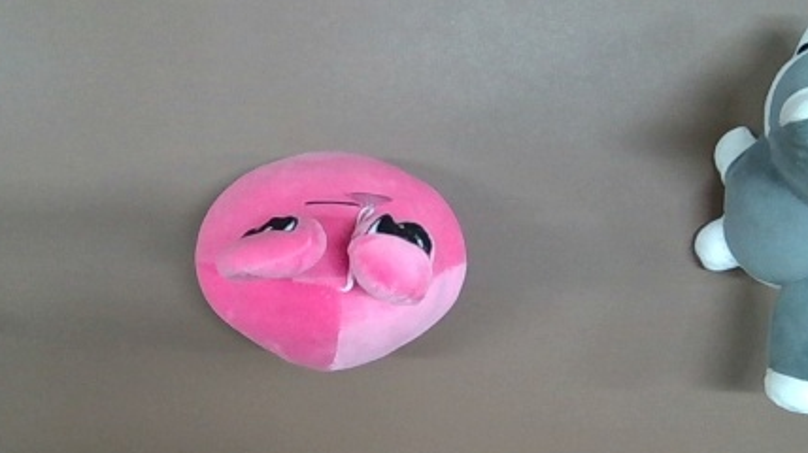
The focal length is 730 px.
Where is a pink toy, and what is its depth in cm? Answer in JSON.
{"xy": [327, 251], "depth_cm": 42.4}
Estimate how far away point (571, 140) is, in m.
0.567
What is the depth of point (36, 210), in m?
0.587
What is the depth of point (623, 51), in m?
0.552
